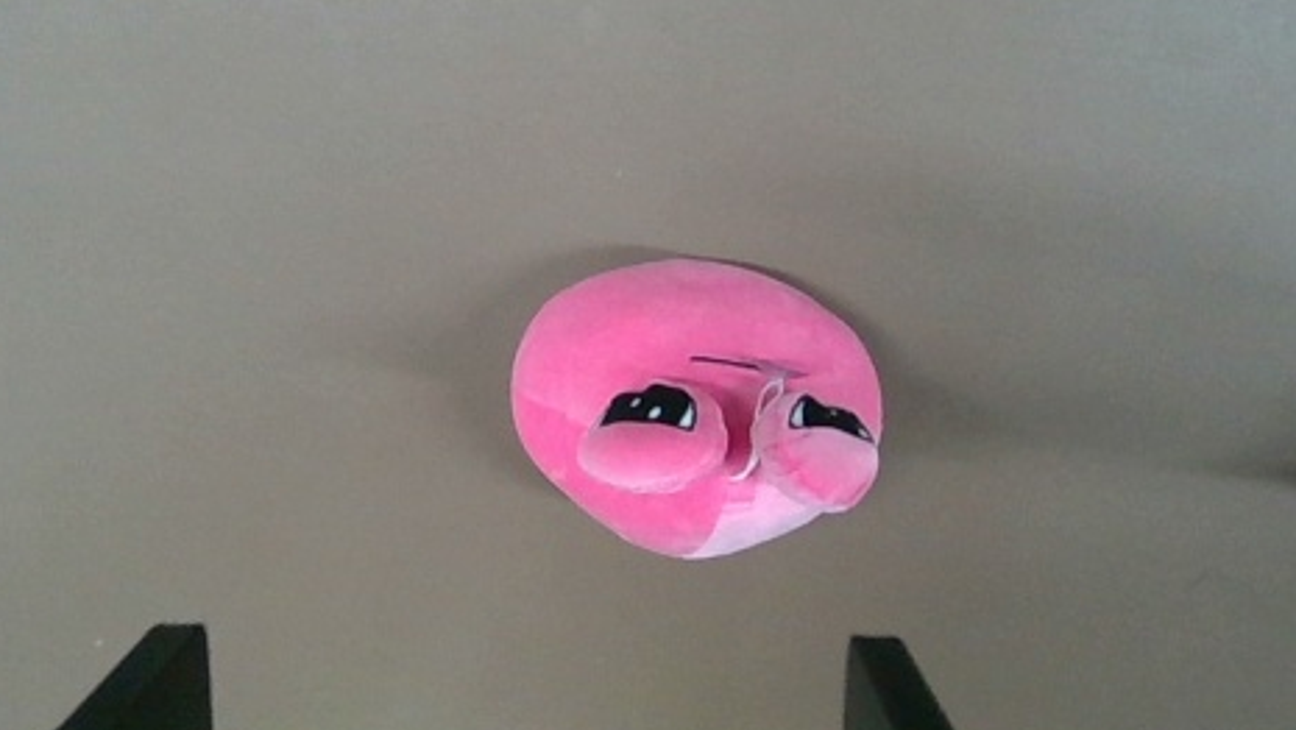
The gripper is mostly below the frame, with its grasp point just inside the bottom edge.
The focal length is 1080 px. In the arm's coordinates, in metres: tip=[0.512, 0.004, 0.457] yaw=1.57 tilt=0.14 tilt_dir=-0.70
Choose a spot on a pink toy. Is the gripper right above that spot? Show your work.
Pink toy: pixel (695, 399)
Going straight down, the gripper lands at: (647, 249)
Error right in the image ≈ 0.026 m
Error up in the image ≈ -0.039 m
Image right, in the arm's axes = (cos(yaw), sin(yaw)) = (cos(1.57), sin(1.57)) = (0.001, 1.000)
Image up, in the arm's axes = (-sin(yaw), cos(yaw)) = (-1.000, 0.001)
Move = error right × image right + error up × image up = 0.026 × (0.001, 1.000) + (-0.039) × (-1.000, 0.001) = (0.039, 0.026) m
New position = tip + move = (0.512, 0.004) + (0.039, 0.026) = (0.551, 0.030) m
Length of the move = √(0.039² + 0.026²) = 0.047 m
Lined up (within 0.02 m)? 0.047 ≥ 0.02, so no
